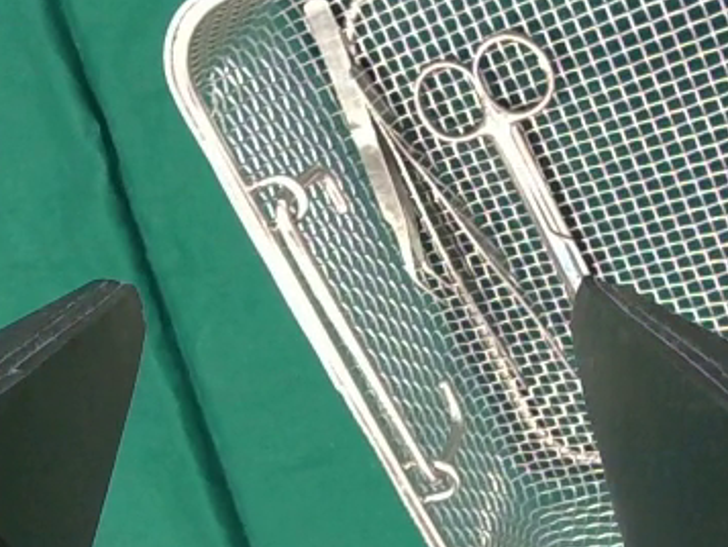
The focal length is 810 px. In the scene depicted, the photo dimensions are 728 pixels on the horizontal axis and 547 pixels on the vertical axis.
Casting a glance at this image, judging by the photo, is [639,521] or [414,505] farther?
[414,505]

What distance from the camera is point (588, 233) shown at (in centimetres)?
28.0

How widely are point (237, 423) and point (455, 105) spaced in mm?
202

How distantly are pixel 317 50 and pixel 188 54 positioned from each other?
0.211ft

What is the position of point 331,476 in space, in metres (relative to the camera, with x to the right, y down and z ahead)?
(-0.015, 0.095, 0.391)

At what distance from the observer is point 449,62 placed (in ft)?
0.84

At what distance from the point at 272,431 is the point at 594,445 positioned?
150 millimetres

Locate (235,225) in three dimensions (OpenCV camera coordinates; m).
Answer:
(-0.053, -0.020, 0.334)

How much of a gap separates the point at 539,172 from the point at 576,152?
0.045 feet

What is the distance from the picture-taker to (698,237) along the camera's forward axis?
26.4 cm

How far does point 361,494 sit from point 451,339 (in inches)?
4.45

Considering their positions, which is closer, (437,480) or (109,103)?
(437,480)

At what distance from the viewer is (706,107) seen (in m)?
0.24

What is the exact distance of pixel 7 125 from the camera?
1.150ft

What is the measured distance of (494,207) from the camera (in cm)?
28.4

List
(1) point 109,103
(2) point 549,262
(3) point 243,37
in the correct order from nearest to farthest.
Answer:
(3) point 243,37 → (2) point 549,262 → (1) point 109,103

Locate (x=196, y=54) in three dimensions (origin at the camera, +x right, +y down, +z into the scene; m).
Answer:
(-0.049, -0.064, 0.228)

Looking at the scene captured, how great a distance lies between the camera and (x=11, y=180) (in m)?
0.37

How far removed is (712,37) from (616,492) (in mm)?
157

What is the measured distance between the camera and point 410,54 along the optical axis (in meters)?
0.27

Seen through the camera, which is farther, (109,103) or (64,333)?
(109,103)

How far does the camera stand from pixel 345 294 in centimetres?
26.5

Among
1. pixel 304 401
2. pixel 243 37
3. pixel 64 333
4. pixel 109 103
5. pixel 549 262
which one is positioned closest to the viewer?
pixel 64 333
